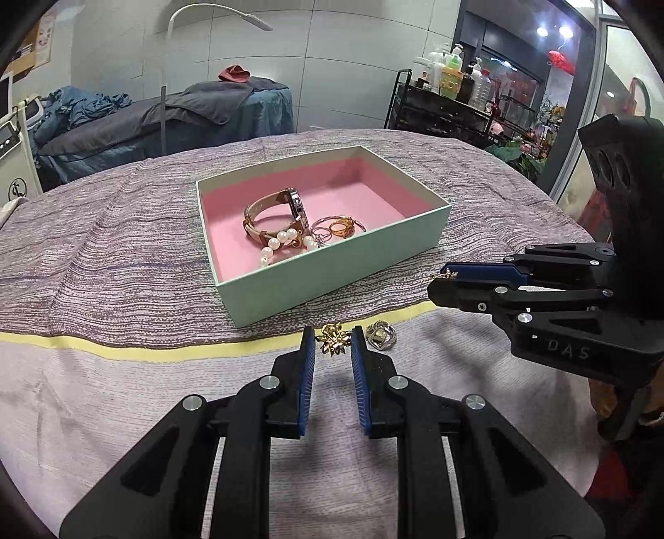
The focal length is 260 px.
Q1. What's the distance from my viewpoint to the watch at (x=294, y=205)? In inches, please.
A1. 8.6 in

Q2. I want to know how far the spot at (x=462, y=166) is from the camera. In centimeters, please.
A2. 39.7 cm

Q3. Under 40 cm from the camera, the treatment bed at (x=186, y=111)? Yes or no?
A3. no

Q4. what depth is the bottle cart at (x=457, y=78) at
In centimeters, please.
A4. 63.8 cm

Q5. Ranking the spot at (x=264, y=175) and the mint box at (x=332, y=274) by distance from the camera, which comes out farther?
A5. the spot at (x=264, y=175)

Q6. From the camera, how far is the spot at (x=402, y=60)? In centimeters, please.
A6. 94.7 cm

